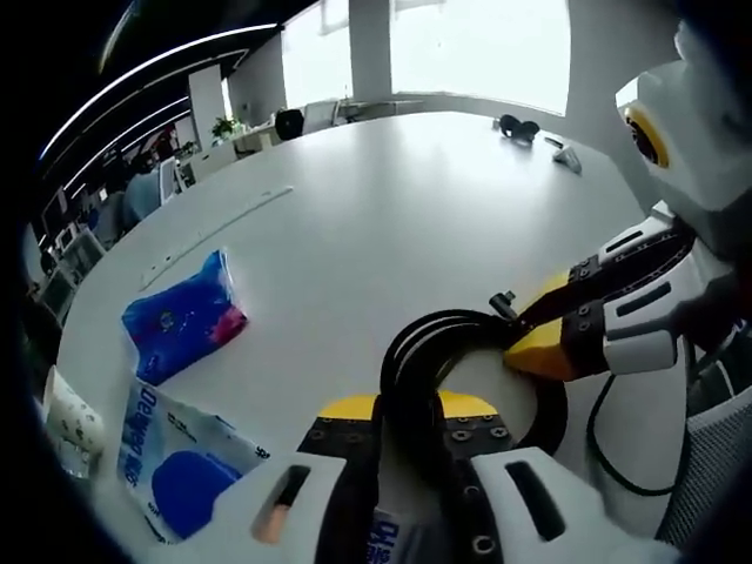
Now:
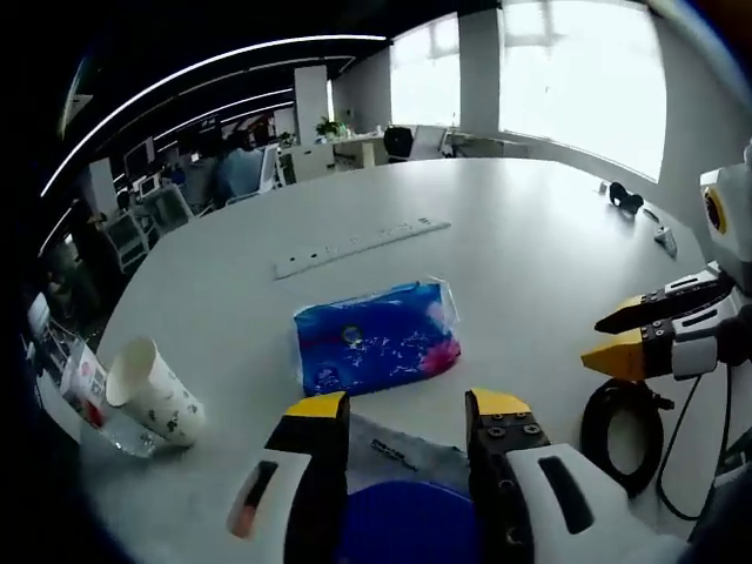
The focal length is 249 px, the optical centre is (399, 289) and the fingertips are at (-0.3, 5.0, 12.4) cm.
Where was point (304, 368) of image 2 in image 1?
[140, 360]
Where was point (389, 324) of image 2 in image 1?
[192, 302]
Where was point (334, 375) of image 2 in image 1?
[156, 361]
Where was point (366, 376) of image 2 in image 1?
[175, 356]
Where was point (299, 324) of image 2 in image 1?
[126, 322]
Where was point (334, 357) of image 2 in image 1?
[158, 345]
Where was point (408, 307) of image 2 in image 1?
[203, 280]
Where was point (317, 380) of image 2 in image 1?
[146, 368]
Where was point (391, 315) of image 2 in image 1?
[193, 292]
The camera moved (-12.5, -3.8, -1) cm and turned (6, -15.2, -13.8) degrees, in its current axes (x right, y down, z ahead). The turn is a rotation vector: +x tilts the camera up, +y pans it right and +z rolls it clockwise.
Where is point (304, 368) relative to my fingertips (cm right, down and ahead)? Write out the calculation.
Same point in image 1: (140, 360)
Lens distortion: too large to triangulate
Depth by eye ≈ 18.3 cm
Right of the camera ≈ -7.6 cm
Down from the camera ≈ 6.4 cm
From the fingertips = (right, down, depth) − fingertips = (-7.6, 6.4, 18.3) − (-0.3, 5.0, 12.4) = (-7.3, 1.4, 5.9) cm
Would closing now pinch that exact spot? no
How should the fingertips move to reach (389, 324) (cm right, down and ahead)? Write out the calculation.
Same point in image 1: (192, 302)
Lens distortion: too large to triangulate
Depth by eye ≈ 21.1 cm
Right of the camera = (x − centre x) × depth ÷ focal length = (389 − 399) × 21.1 ÷ 249 = -0.8 cm
Down from the camera = (y − centre y) × depth ÷ focal length = (324 − 289) × 21.1 ÷ 249 = 3.0 cm
From the fingertips = (right, down, depth) − fingertips = (-0.8, 3.0, 21.1) − (-0.3, 5.0, 12.4) = (-0.5, -2.0, 8.7) cm
Would closing now pinch that exact spot? no
